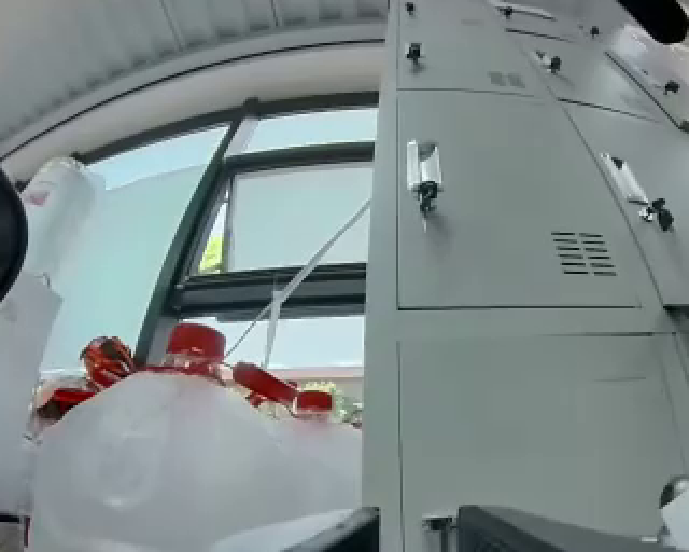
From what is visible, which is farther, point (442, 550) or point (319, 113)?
point (319, 113)

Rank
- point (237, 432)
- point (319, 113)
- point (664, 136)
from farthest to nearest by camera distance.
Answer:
point (319, 113), point (664, 136), point (237, 432)

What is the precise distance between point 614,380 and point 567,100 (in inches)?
20.89

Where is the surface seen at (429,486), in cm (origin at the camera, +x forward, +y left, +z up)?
(19.9, -5.7, -15.3)

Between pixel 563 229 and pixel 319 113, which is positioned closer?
pixel 563 229

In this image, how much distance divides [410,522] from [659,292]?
34.7 centimetres

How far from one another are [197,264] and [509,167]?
1355 millimetres

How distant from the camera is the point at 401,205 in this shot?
37.1 centimetres

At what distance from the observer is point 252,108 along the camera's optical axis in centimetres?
206.7

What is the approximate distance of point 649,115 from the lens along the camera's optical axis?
462 millimetres

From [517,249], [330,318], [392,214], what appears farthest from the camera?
[330,318]

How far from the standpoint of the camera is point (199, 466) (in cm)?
20.7

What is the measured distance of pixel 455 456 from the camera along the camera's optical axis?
0.208 m

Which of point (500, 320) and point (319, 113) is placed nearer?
point (500, 320)

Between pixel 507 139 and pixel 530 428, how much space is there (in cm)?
39.6

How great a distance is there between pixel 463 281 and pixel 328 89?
5.953 ft

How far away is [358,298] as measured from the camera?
1156 millimetres

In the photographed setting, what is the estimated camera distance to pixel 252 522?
0.201m

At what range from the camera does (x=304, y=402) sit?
0.290m

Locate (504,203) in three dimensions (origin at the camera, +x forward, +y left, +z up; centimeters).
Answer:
(35.0, -18.0, 9.0)

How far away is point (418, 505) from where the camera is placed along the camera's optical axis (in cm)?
19.2

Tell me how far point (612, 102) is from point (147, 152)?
2.630m

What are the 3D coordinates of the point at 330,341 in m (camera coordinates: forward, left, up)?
(1.156, 0.054, -0.231)
